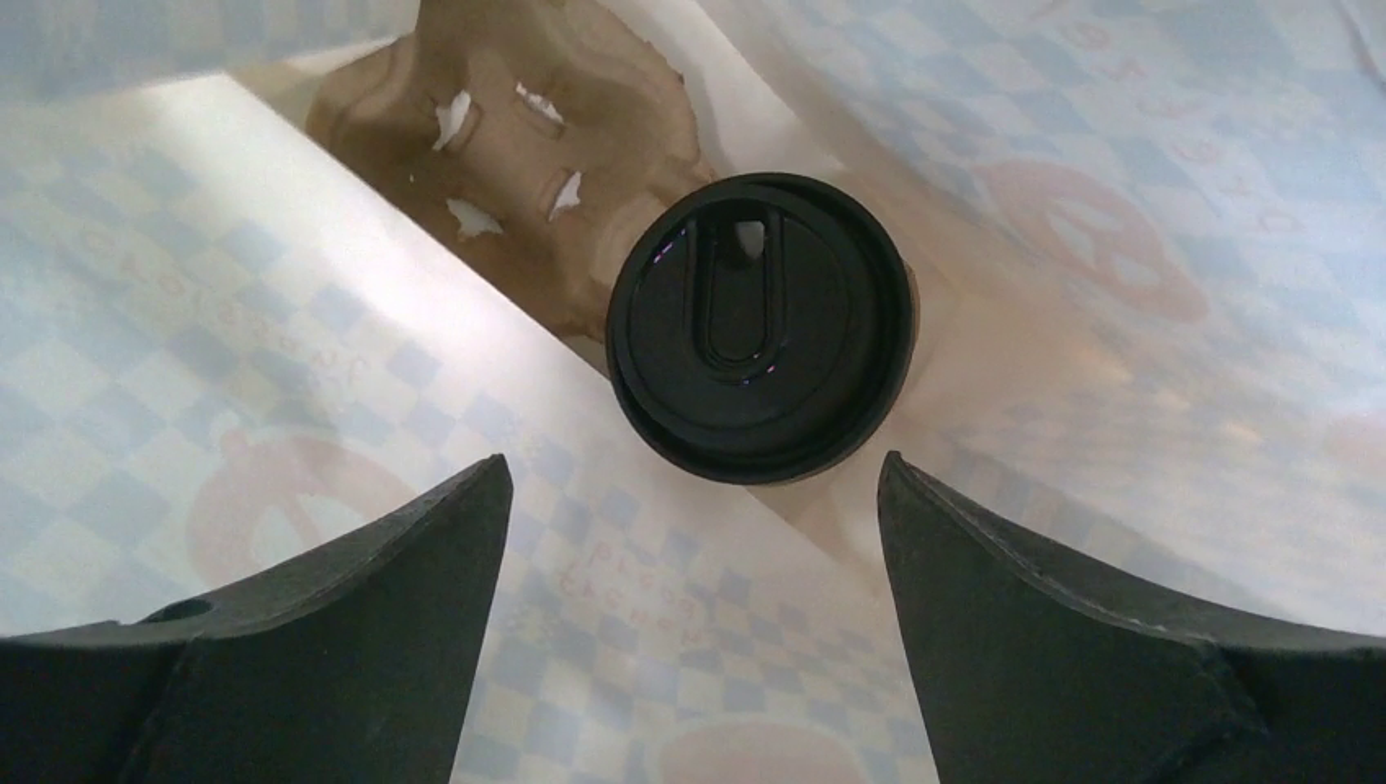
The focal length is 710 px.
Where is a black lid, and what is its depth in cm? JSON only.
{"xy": [762, 302], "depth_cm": 18.5}
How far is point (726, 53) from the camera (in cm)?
29.6
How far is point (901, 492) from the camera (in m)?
0.13
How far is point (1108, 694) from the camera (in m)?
0.07
